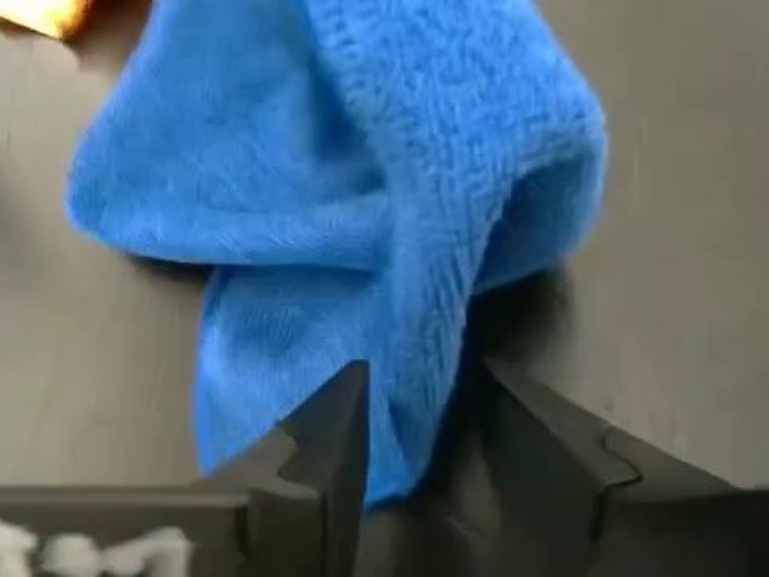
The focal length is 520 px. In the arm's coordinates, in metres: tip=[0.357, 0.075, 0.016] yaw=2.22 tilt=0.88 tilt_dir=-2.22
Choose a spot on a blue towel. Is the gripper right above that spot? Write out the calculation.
Blue towel: pixel (343, 146)
Where the gripper would land: (421, 379)
Offset right in the picture ≈ -0.020 m
Offset up in the picture ≈ 0.071 m
Picture right, in the arm's axes = (cos(yaw), sin(yaw)) = (cos(2.22), sin(2.22)) = (-0.605, 0.797)
Picture up, in the arm's axes = (-sin(yaw), cos(yaw)) = (-0.797, -0.605)
Move = offset right × picture right + offset up × picture up = -0.020 × (-0.605, 0.797) + 0.071 × (-0.797, -0.605) = (-0.044, -0.059) m
New position = tip + move = (0.357, 0.075) + (-0.044, -0.059) = (0.313, 0.016) m
Length of the move = √((-0.044)² + (-0.059)²) = 0.074 m
Lined up (within 0.02 m)? 0.074 ≥ 0.02, so no
